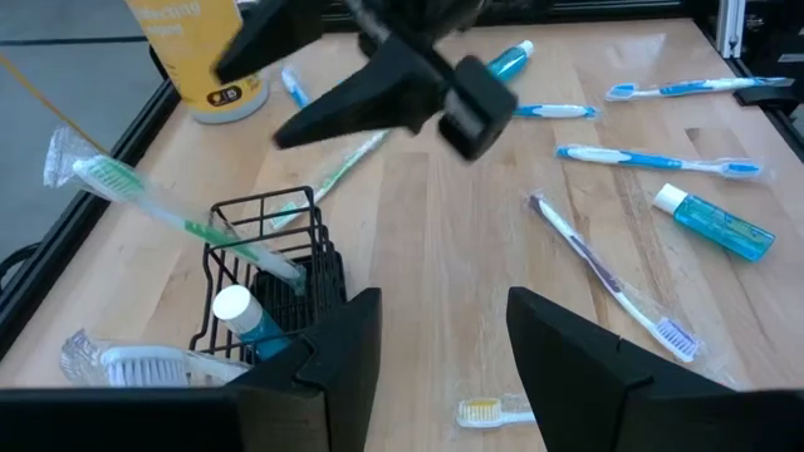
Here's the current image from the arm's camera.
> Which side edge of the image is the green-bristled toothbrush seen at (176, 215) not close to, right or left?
right
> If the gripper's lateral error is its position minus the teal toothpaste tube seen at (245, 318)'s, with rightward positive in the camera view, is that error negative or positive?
positive
